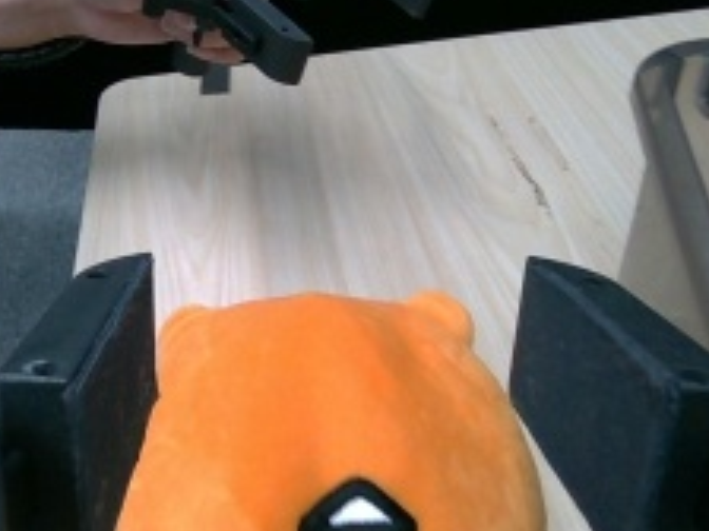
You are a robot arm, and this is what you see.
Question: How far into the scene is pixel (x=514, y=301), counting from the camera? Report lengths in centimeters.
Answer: 34.9

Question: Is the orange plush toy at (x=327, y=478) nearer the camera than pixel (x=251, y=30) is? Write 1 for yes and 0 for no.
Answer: 1

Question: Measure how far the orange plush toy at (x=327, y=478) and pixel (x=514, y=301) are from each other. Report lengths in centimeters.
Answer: 20.4

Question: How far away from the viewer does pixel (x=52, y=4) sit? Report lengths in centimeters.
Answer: 36.0

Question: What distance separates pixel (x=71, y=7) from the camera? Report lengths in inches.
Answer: 14.3

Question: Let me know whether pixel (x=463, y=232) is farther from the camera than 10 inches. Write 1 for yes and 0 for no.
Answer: 1

